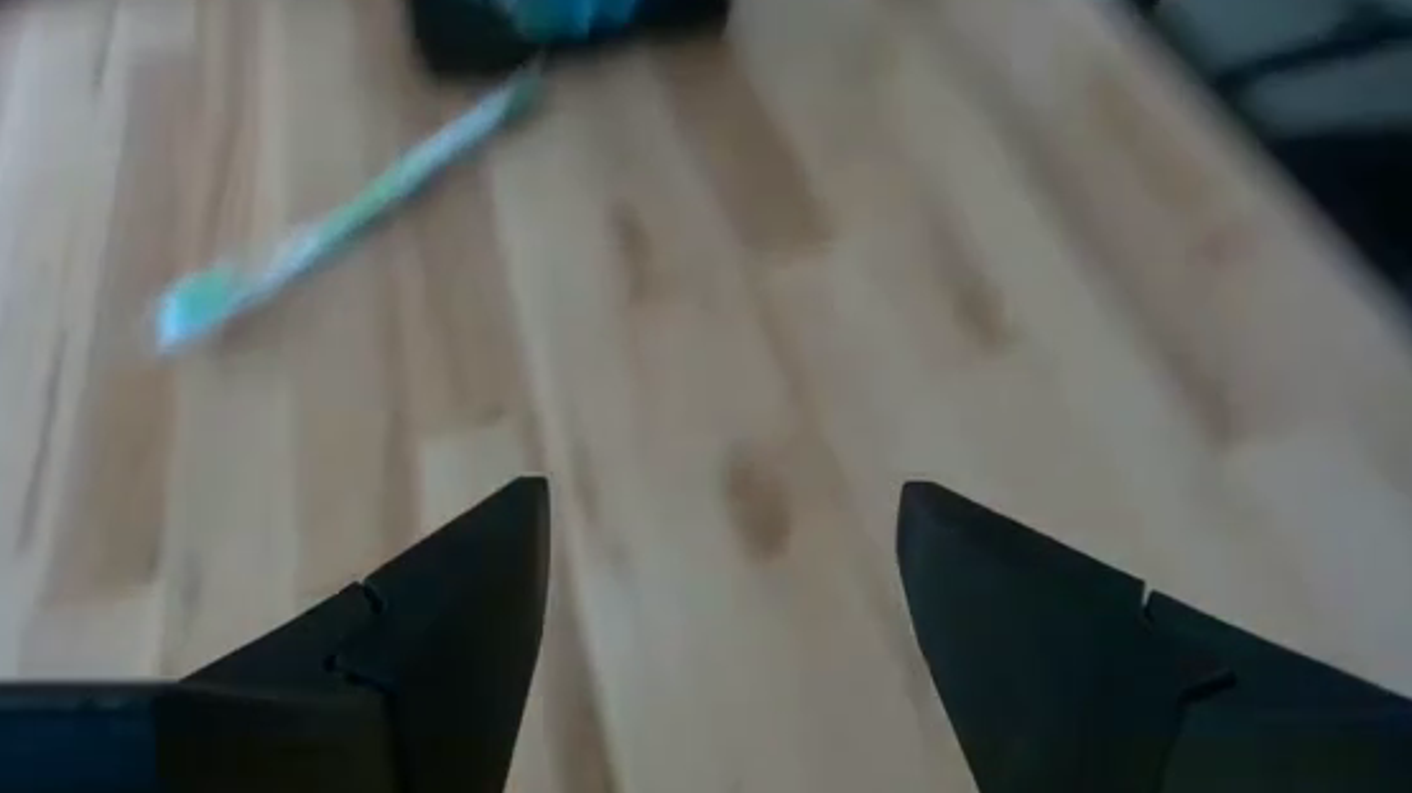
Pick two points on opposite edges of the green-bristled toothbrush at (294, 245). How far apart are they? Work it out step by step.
True size ~ 18.7 cm
Endpoints: (157, 330), (531, 101)
Apparent size = sqrt((531 - 157)**2 + (330 - 101)**2) = 439 px
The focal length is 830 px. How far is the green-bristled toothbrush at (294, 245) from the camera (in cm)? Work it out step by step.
Depth = focal length * true size / apparent size = 830 * 18.7 / 439 = 35.4 cm
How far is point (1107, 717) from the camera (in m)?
0.064
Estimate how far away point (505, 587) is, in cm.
8.8
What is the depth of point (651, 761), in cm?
23.4
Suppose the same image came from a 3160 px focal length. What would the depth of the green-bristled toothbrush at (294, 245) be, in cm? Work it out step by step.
Depth = focal length * true size / apparent size = 3160 * 18.7 / 439 = 134.6 cm
